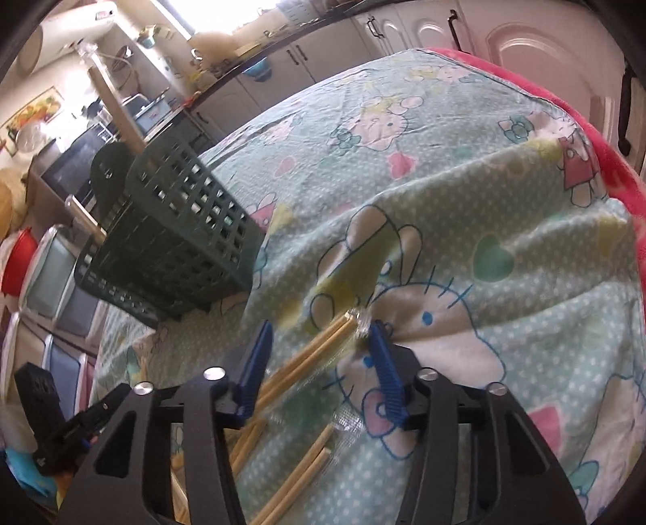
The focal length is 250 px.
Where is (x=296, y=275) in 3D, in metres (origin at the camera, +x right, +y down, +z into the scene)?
(-0.015, 0.006, 0.156)

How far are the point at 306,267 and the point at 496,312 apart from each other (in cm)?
11.1

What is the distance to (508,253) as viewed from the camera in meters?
0.100

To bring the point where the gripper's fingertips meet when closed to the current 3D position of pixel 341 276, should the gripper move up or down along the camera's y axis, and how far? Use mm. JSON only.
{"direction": "up", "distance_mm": 31}

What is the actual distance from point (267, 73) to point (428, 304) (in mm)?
1638

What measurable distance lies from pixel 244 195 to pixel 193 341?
0.562ft

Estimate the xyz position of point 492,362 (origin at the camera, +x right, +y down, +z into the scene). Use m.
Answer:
(0.073, 0.041, 0.081)

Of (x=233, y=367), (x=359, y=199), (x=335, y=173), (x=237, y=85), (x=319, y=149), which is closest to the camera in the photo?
(x=233, y=367)

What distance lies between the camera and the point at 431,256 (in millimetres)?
120

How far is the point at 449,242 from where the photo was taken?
0.118m

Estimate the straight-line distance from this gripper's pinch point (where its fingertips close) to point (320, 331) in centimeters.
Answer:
0.3

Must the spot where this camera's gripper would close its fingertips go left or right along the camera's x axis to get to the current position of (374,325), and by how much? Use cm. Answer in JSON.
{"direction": "right", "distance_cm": 2.3}

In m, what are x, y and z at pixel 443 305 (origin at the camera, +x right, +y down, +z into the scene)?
(0.058, 0.019, 0.106)

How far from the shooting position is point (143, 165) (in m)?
0.107

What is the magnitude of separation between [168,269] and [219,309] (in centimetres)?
5.4

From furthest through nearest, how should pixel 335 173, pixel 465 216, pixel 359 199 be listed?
pixel 335 173
pixel 359 199
pixel 465 216

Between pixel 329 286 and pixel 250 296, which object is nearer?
pixel 329 286

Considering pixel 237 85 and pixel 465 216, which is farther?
pixel 237 85

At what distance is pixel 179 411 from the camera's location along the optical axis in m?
0.063

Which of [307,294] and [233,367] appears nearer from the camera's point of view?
[233,367]

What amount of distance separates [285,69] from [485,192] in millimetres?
1636

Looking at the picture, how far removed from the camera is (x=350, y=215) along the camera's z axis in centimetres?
14.6

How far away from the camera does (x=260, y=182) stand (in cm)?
26.7

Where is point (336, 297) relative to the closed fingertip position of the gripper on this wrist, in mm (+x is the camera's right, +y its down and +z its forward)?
(7, -19, 6)

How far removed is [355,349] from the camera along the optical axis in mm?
116

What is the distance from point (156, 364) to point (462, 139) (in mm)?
341

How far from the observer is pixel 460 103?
0.584 feet
